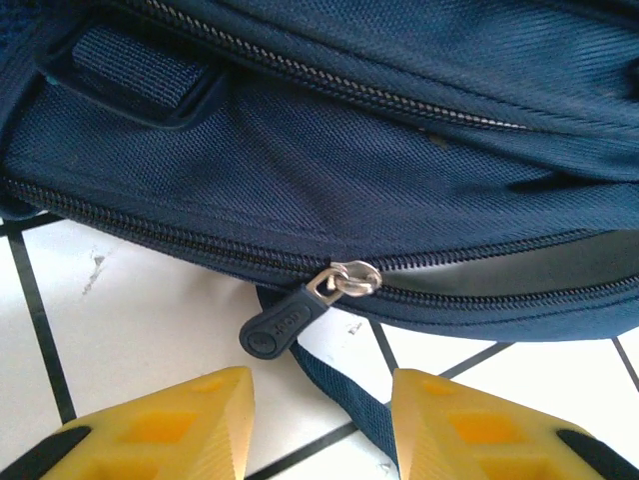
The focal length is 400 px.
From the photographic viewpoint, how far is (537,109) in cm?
8.9

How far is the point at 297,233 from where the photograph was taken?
0.097 meters

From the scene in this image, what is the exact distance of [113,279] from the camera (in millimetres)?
125

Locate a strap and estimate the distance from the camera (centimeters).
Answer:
[344, 385], 13.1 centimeters

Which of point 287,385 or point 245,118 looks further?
point 287,385

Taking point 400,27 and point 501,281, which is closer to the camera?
point 400,27

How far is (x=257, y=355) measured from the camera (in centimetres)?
10.7

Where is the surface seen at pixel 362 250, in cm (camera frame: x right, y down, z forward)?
(1.1, 0.2, 9.9)

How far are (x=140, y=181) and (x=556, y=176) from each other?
0.341 ft

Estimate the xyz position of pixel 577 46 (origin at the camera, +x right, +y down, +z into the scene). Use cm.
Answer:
(6.3, -4.8, 9.5)

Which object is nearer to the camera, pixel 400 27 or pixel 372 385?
pixel 400 27

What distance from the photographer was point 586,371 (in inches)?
6.33

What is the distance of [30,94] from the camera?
95 mm

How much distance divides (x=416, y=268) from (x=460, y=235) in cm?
1.4

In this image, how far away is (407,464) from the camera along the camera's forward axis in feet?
0.262

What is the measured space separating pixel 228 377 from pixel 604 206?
0.331ft

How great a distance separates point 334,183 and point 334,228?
11 millimetres

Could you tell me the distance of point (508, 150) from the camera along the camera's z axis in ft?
0.306
